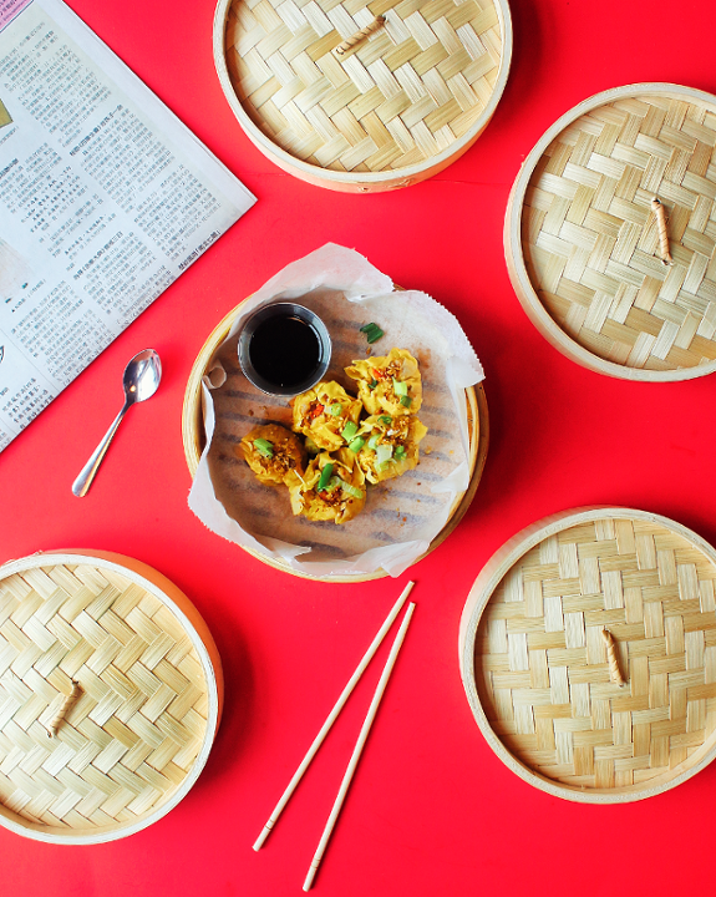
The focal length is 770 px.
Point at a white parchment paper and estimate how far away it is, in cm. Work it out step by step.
Position in the image: (386, 501)
Edge pixels: (294, 566), (389, 279)
Size in the image = sqrt((389 - 294)^2 + (566 - 279)^2) = 302 px
True size ≈ 22.0 cm
Depth = focal length * true size / size in the image = 770 * 22.0 / 302 = 56.1 cm
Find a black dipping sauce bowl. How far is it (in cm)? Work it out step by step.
Position in the image: (284, 349)
Edge pixels: (262, 305), (308, 389)
Size in the image = sqrt((308 - 262)^2 + (389 - 305)^2) = 96 px
True size ≈ 6.8 cm
Depth = focal length * true size / size in the image = 770 * 6.8 / 96 = 54.5 cm
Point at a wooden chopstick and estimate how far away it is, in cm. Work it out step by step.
Position in the image: (359, 748)
Edge pixels: (304, 890), (411, 603)
Size in the image = sqrt((411 - 304)^2 + (890 - 603)^2) = 306 px
True size ≈ 24.0 cm
Depth = focal length * true size / size in the image = 770 * 24.0 / 306 = 60.4 cm
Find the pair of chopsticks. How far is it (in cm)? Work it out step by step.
Position in the image: (359, 739)
Edge pixels: (304, 888), (411, 582)
Size in the image = sqrt((411 - 304)^2 + (888 - 582)^2) = 324 px
True size ≈ 25.6 cm
Depth = focal length * true size / size in the image = 770 * 25.6 / 324 = 60.8 cm
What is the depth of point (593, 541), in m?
0.575
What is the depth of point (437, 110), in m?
0.567
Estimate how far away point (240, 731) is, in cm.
61.1
